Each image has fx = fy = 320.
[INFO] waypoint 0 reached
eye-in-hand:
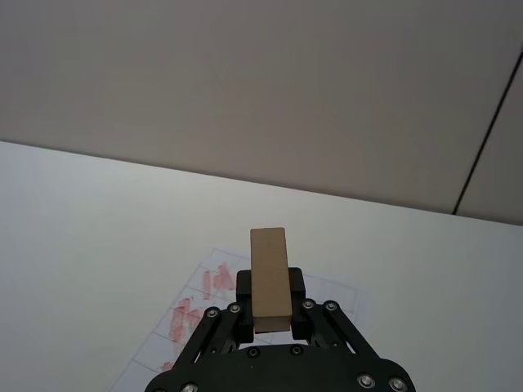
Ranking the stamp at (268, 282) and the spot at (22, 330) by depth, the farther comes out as the spot at (22, 330).
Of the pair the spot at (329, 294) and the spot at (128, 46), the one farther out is the spot at (128, 46).
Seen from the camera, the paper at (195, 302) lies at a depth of 365 millimetres.
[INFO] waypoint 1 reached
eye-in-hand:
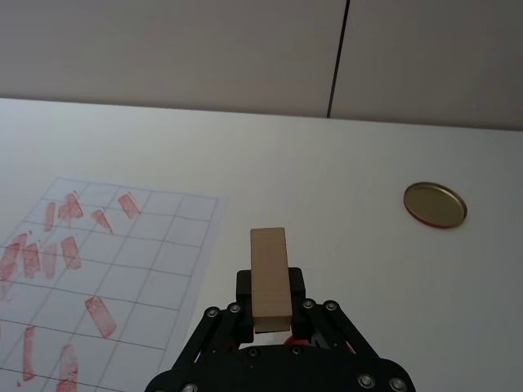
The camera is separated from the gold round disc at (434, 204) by 335 millimetres.
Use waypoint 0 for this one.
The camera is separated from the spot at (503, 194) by 405 millimetres.
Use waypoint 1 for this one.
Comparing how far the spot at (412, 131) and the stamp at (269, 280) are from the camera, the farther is the spot at (412, 131).
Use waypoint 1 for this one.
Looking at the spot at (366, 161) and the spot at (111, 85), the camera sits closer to the spot at (366, 161).
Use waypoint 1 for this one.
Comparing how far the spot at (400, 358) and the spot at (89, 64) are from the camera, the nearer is the spot at (400, 358).
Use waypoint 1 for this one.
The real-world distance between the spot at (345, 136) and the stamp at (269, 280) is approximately 298 millimetres.
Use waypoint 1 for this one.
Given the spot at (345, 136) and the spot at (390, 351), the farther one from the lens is the spot at (345, 136).
